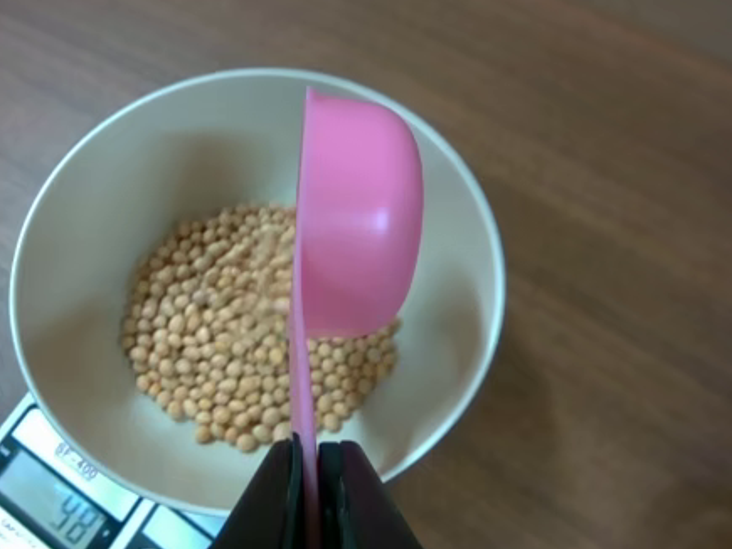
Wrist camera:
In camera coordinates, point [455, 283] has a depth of 21.6 cm.
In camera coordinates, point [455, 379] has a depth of 18.9 cm.
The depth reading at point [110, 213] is 21.7 cm.
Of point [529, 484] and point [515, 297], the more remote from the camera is point [515, 297].
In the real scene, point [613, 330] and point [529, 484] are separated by 9.5 cm, point to point.
